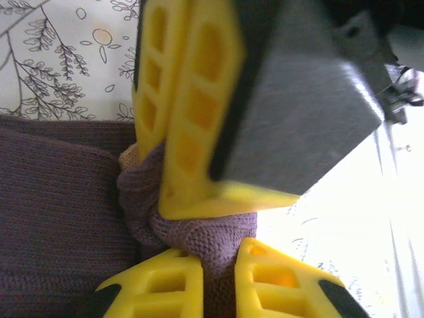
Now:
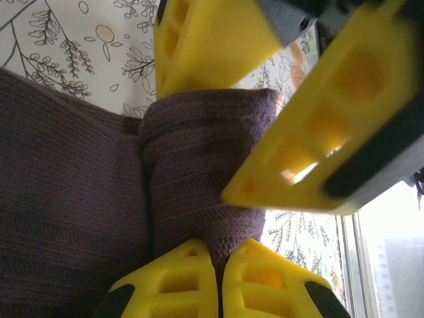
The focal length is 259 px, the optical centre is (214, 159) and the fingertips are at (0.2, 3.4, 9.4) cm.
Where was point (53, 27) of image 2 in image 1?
[49, 34]
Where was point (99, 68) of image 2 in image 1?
[94, 70]
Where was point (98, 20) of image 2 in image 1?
[95, 25]
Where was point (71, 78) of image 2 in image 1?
[65, 81]
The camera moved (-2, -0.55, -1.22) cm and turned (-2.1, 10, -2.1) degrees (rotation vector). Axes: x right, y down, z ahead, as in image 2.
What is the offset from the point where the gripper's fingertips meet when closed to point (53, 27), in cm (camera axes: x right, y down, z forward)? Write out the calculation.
In image 1: (49, 34)
Lens distortion: small
Without the rotation = (49, 34) rotated by (2.1, -10, 2.1) degrees = (-22, -5)
Shift in x = -22 − 53 = -75 px
Pixels from centre = -22 − 214 = -236 px
Depth = (focal length × move right − pixels from centre × move ahead) ÷ shift = (259 × (-2) − (-236) × (-1.22)) ÷ (-75) = (-518 − 287.92) ÷ (-75) = -805.92 ÷ (-75) = 10.7 cm
Right of the camera = (x − centre x) × depth ÷ focal length = (53 − 214) × 10.7 ÷ 259 = -6.7 cm
Down from the camera = (y − centre y) × depth ÷ focal length = (27 − 159) × 10.7 ÷ 259 = -5.5 cm
From the fingertips = (right, down, depth) − fingertips = (-6.7, -5.5, 10.7) − (0.2, 3.4, 9.4) = (-6.9, -8.9, 1.3) cm
Between the fingers? no
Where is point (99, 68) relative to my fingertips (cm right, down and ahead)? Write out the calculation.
In image 1: (94, 70)
Lens distortion: small
Without the rotation = (94, 70) rotated by (2.1, -10, 2.1) degrees = (35, 43)
Shift in x = 35 − 99 = -64 px
Pixels from centre = 35 − 214 = -179 px
Depth = (focal length × move right − pixels from centre × move ahead) ÷ shift = (259 × (-2) − (-179) × (-1.22)) ÷ (-64) = (-518 − 218.38) ÷ (-64) = -736.38 ÷ (-64) = 11.5 cm
Right of the camera = (x − centre x) × depth ÷ focal length = (99 − 214) × 11.5 ÷ 259 = -5.1 cm
Down from the camera = (y − centre y) × depth ÷ focal length = (68 − 159) × 11.5 ÷ 259 = -4.0 cm
From the fingertips = (right, down, depth) − fingertips = (-5.1, -4.0, 11.5) − (0.2, 3.4, 9.4) = (-5.3, -7.4, 2.1) cm
Between the fingers? no
